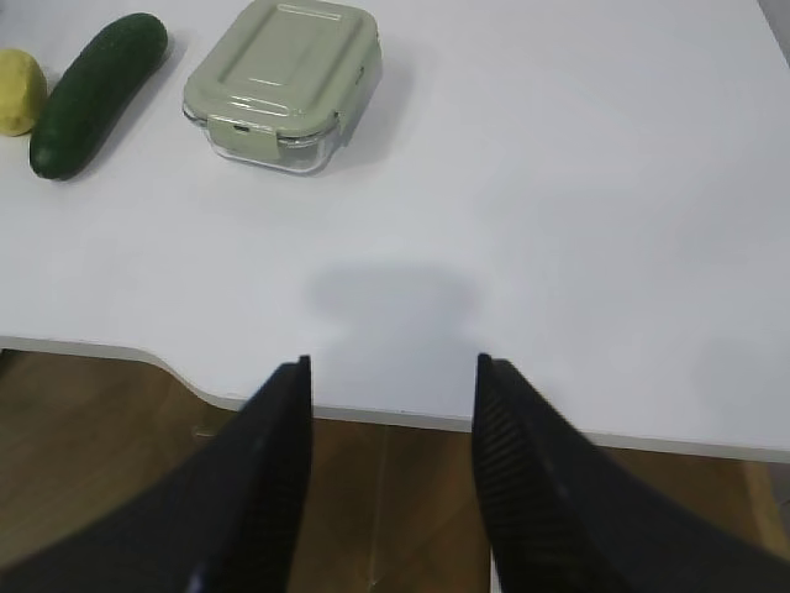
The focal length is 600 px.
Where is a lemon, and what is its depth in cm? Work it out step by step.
Pixel: (22, 83)
Endpoints: (23, 52), (23, 132)
Size in pixels = 132 - 52 = 80 px
Actual size ≈ 5.8 cm
Distance from the camera = focal length * actual size / size in pixels = 600 * 5.8 / 80 = 43.5 cm
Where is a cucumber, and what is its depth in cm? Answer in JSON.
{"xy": [87, 104], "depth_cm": 41.8}
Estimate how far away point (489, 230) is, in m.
0.399
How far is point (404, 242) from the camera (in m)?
0.392
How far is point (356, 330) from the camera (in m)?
0.354
